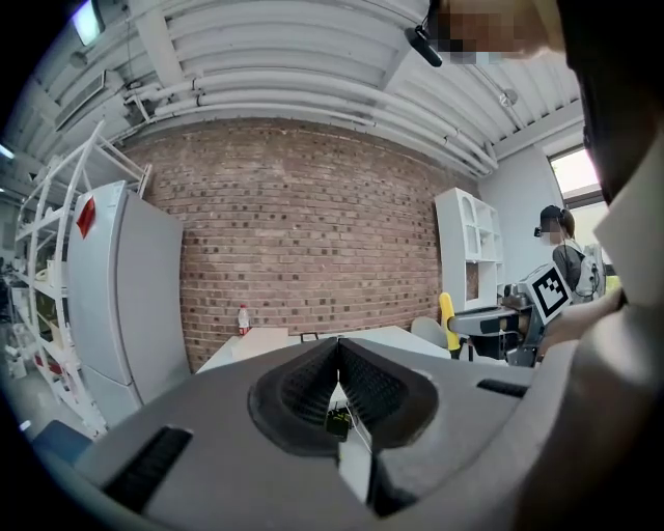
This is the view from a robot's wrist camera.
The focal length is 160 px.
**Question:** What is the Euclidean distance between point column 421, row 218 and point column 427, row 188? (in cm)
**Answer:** 41.2 cm

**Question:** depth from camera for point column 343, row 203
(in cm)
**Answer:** 117.6 cm

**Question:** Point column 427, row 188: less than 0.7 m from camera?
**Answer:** no

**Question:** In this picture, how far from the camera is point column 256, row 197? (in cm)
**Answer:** 100.4 cm

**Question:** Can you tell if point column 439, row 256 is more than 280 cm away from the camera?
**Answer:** no

